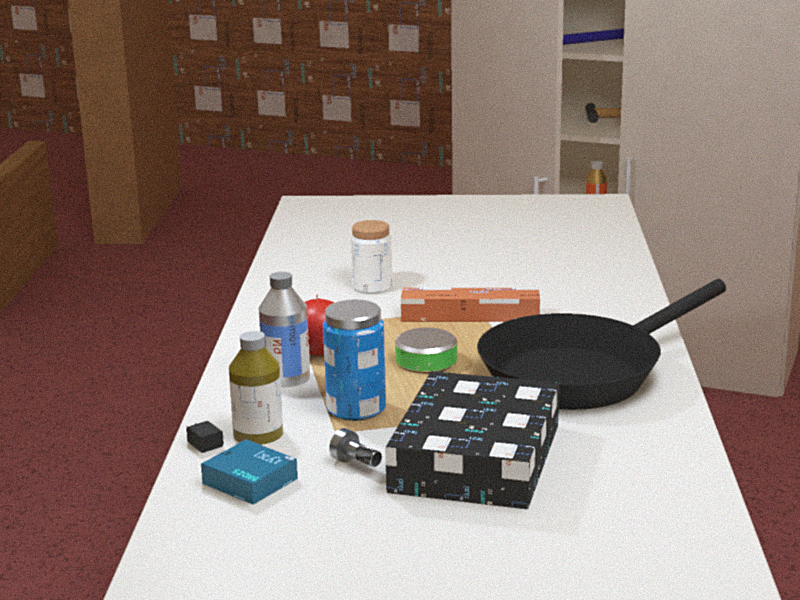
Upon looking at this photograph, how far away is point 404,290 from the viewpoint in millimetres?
2004

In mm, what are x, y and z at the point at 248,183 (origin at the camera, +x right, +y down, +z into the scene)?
(-574, -441, 5117)

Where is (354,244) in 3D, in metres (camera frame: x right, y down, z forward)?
(-0.070, -0.085, 2.074)

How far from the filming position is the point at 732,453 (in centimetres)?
302.4

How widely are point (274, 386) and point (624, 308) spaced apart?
2.091ft

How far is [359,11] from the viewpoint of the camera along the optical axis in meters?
5.182

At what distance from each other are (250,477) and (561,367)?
0.507 meters

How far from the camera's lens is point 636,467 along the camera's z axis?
155.8 cm

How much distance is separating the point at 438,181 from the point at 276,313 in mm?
3388

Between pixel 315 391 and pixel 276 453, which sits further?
pixel 315 391

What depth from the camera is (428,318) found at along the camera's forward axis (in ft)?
6.503

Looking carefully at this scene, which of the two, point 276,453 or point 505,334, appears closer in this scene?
point 276,453

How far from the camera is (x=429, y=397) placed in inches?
63.26

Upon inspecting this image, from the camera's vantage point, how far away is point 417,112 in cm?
523.6

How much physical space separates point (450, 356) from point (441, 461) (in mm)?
353

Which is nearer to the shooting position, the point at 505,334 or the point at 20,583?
the point at 505,334

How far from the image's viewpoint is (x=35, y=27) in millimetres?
5772
